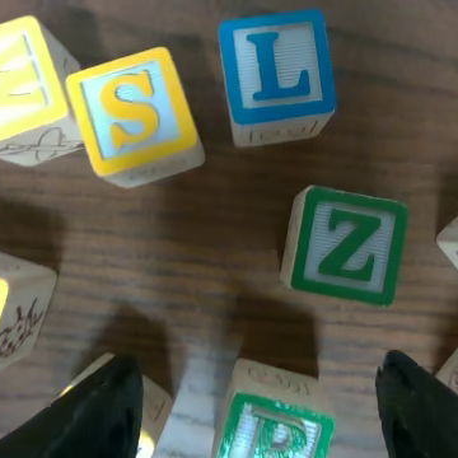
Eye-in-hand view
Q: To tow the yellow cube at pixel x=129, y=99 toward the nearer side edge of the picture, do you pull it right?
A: no
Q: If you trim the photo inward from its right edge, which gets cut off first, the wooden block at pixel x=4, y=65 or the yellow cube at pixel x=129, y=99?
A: the yellow cube
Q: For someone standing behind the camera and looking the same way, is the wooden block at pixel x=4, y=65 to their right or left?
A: left
